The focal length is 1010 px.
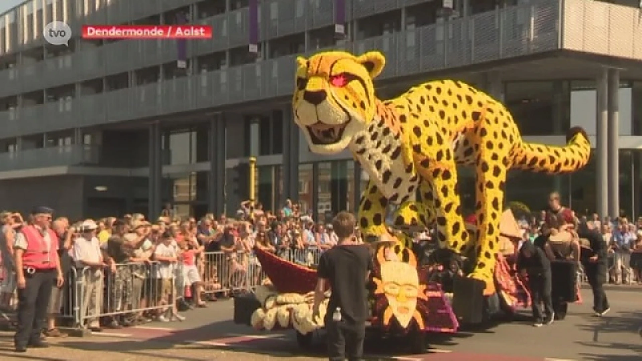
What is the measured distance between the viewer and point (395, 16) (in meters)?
36.0

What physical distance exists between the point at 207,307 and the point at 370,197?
681cm

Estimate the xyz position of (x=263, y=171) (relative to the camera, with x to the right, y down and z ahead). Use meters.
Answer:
(-2.40, -0.36, 42.59)

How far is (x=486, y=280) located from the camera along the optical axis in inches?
563

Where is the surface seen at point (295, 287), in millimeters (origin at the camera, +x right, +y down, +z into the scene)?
(-335, 1386, 13078)

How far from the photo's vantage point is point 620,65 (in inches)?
1209

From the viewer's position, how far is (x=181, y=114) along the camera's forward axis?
144 feet

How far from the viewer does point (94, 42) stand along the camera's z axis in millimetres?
52000

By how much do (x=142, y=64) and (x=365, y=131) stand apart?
3558 centimetres

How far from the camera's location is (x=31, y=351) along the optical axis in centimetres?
1327

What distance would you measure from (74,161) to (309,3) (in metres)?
18.4

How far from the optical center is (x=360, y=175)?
3669cm

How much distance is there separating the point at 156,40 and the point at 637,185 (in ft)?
76.2

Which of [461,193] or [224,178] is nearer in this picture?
[461,193]

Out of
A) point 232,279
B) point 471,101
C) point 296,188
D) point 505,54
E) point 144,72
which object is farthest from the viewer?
point 144,72

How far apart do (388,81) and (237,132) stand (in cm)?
1160

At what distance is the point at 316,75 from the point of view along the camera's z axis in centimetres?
1211

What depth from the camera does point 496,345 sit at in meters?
14.0

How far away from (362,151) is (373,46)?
72.2ft

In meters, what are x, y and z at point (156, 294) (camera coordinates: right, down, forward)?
(-2.82, 1.96, 17.33)

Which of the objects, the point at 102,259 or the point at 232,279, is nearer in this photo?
the point at 102,259

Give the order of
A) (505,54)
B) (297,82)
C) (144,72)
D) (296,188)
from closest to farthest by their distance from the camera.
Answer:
(297,82), (505,54), (296,188), (144,72)

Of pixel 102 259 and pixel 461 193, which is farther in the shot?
pixel 461 193
